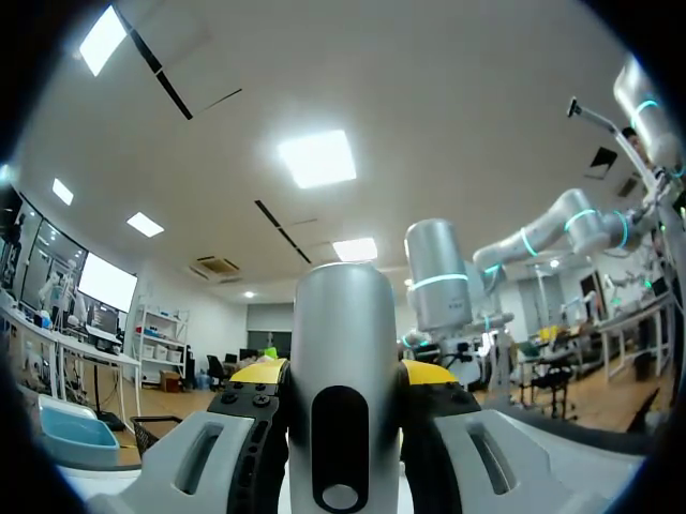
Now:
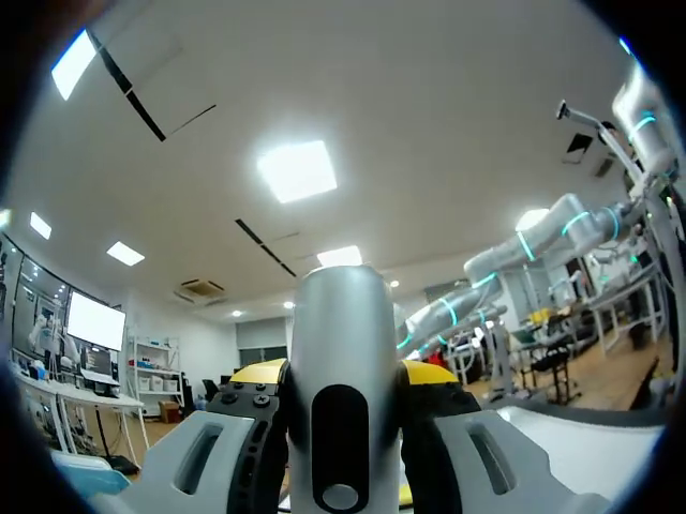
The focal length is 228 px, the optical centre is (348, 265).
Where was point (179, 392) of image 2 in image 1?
[182, 364]
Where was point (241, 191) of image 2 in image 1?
[262, 173]
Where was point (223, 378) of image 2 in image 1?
[228, 356]
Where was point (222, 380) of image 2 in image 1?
[227, 358]
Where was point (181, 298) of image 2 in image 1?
[196, 273]
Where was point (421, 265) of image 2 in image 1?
hidden
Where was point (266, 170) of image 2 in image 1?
[287, 156]
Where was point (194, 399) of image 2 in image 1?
[196, 373]
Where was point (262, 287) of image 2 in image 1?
[276, 270]
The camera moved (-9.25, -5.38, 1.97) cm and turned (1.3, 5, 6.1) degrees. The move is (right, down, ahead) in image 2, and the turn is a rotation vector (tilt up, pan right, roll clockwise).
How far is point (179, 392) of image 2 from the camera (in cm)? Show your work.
Match in image 1: (182, 364)
Lens distortion: too large to triangulate
Depth ≈ 297.5 cm
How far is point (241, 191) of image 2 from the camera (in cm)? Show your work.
Match in image 1: (262, 173)
Lens distortion: too large to triangulate
Depth ≈ 196.1 cm
